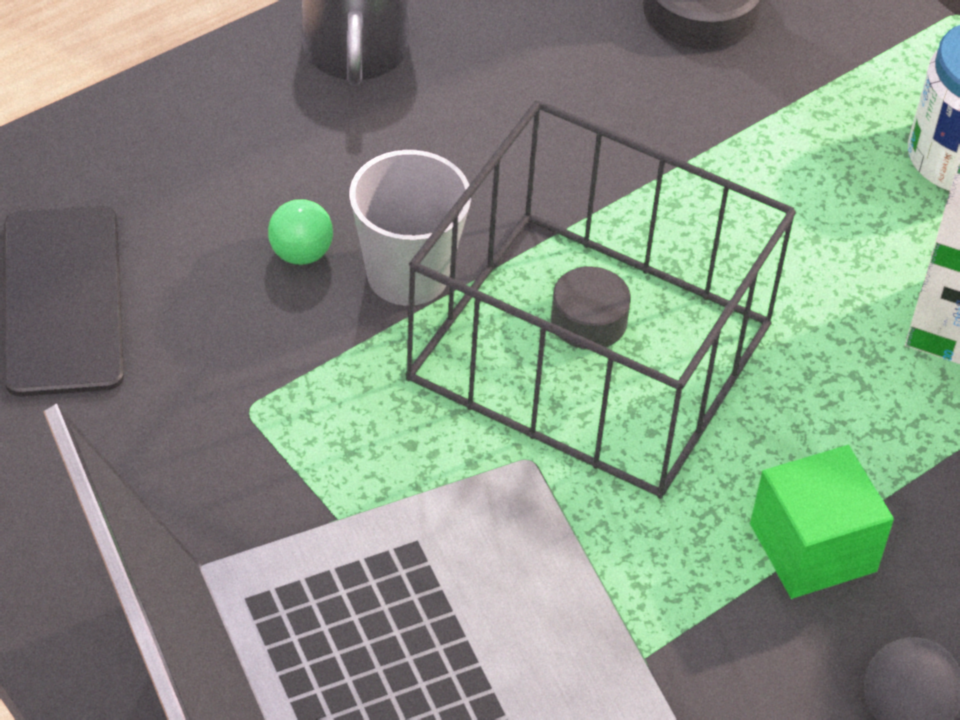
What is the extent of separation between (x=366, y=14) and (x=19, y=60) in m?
1.394

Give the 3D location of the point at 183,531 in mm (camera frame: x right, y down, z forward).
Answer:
(-181, 104, 1429)

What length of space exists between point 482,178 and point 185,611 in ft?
1.176

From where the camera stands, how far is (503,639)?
4.514 feet

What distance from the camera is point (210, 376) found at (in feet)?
4.937

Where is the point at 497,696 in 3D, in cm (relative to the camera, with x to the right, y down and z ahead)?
(1.0, 19.4, 135.2)

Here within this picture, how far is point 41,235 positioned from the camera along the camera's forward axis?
156.3 centimetres

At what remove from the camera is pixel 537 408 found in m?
1.460

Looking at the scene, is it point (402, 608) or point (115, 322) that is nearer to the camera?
point (402, 608)

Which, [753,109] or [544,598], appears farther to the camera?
[753,109]

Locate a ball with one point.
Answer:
[300, 232]

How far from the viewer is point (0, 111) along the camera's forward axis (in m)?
2.871

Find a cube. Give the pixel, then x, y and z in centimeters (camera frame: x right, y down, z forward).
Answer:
[820, 521], at (20.1, 9.5, 138.2)

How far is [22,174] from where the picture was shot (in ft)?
5.274

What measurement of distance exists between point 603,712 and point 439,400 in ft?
0.828

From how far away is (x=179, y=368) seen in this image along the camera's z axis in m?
1.508

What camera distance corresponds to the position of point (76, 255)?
1.553 meters

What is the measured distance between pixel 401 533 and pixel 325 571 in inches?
2.11

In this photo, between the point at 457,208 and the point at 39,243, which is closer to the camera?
the point at 457,208
